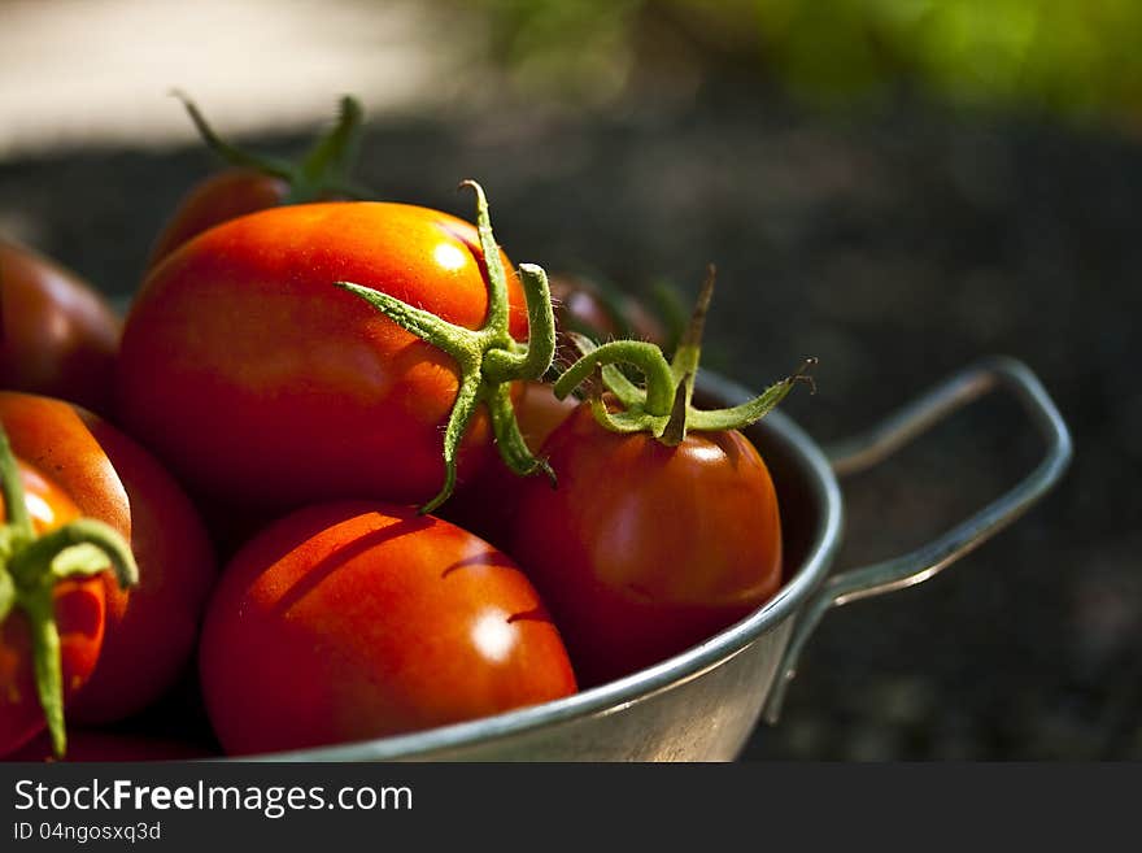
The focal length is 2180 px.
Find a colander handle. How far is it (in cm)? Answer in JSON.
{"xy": [954, 536], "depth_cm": 36.5}
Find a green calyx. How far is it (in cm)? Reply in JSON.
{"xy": [484, 352], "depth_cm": 33.1}
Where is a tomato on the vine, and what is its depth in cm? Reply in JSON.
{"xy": [331, 356], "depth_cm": 33.1}
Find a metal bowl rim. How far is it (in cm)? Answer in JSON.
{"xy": [657, 673], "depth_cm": 31.0}
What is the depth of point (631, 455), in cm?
33.2
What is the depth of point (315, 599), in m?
0.32
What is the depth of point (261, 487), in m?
0.34
